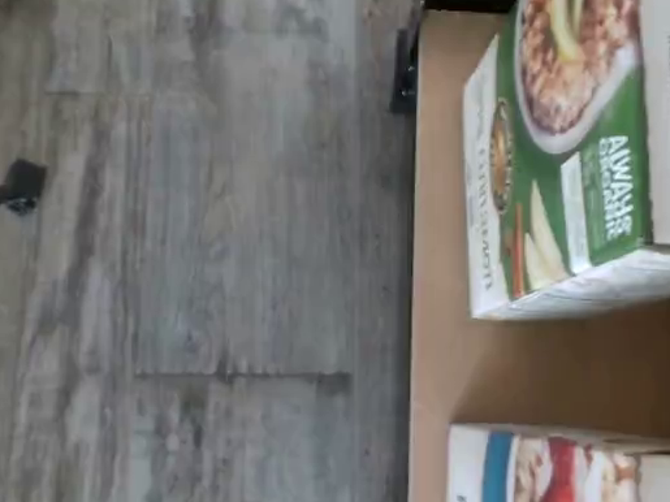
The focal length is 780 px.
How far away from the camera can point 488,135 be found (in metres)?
0.359

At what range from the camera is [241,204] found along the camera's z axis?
1.639ft

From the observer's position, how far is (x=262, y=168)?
1.656ft

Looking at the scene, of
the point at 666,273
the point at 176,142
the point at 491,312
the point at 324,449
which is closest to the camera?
the point at 666,273

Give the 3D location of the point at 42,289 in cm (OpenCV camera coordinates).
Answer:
(-17.9, 2.4, 48.7)

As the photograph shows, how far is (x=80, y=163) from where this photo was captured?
504 mm

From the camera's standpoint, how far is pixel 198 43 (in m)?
0.522

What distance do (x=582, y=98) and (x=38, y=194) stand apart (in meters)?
0.366

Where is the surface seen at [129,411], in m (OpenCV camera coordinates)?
(-0.123, 0.096, 0.472)

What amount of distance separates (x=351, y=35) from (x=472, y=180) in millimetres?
178

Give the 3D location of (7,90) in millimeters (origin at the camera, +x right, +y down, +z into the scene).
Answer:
(-210, -103, 515)

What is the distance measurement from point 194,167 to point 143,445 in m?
0.174

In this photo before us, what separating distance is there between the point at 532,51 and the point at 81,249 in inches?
12.32

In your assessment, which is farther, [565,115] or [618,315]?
[618,315]

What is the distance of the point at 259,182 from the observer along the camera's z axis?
0.503 m

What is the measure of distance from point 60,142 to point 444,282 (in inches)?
10.42

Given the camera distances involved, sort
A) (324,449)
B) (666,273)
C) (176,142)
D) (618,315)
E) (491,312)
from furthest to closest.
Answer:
(176,142), (324,449), (618,315), (491,312), (666,273)

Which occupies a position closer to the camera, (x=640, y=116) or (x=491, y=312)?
(x=640, y=116)

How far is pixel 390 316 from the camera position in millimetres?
486

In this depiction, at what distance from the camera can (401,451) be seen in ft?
1.543

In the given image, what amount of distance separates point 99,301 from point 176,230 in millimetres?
63

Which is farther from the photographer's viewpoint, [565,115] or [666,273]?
[565,115]

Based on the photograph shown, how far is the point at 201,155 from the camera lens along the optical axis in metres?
0.506
